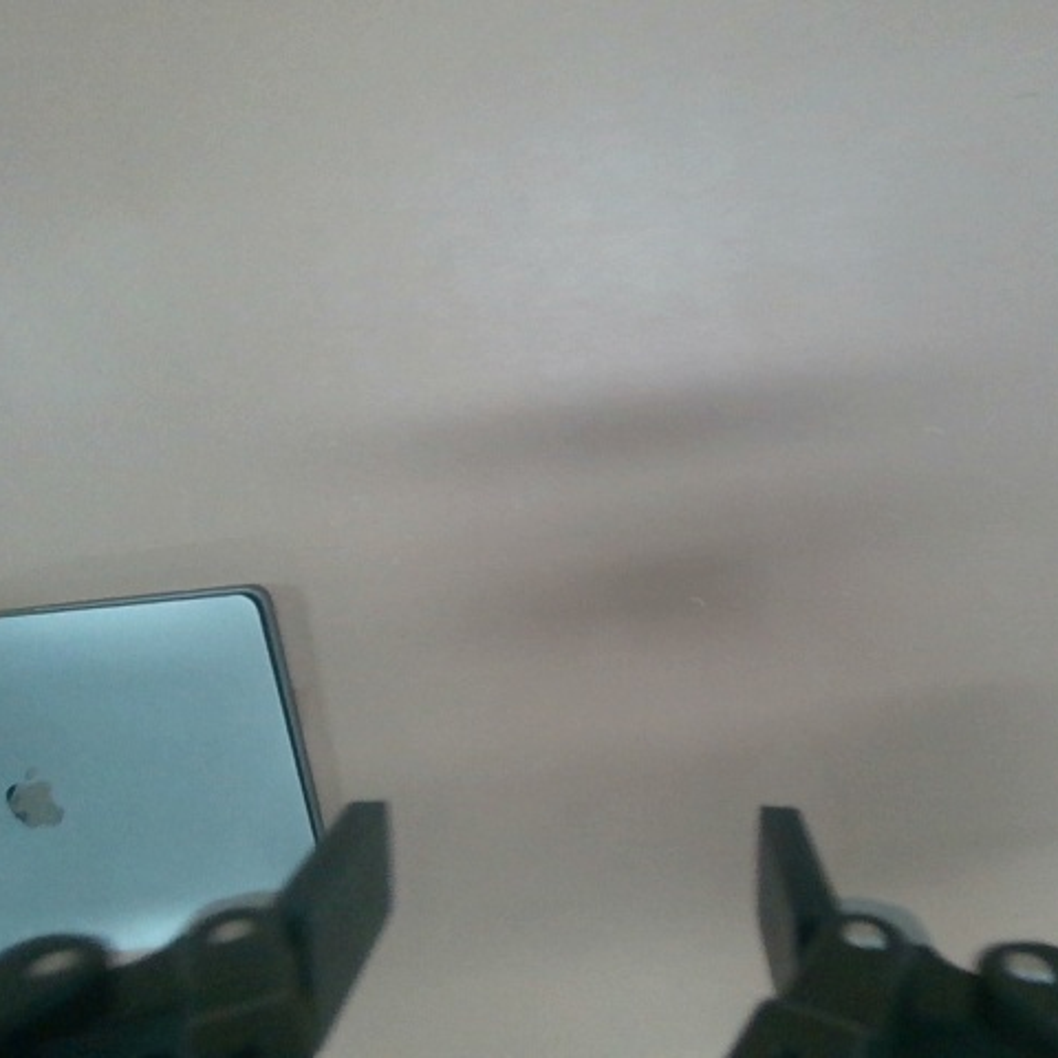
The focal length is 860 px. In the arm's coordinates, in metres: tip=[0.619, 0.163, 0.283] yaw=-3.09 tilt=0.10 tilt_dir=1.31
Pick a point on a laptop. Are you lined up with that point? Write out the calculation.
Laptop: pixel (117, 781)
Spot straight below the gripper: (626, 530)
Offset right in the image: about -0.288 m
Offset up in the image: about -0.139 m
Image right, in the arm's axes = (cos(yaw), sin(yaw)) = (cos(-3.09), sin(-3.09)) = (-0.999, -0.052)
Image up, in the arm's axes = (-sin(yaw), cos(yaw)) = (0.052, -0.999)
Move = offset right * image right + offset up * image up = -0.288 * (-0.999, -0.052) + (-0.139) * (0.052, -0.999) = (0.280, 0.154) m
Target = tip + move = (0.619, 0.163) + (0.280, 0.154) = (0.899, 0.317) m
Length of the move = sqrt(0.280^2 + 0.154^2) = 0.320 m
Lined up (within 0.02 m)? 0.320 >= 0.02, so no
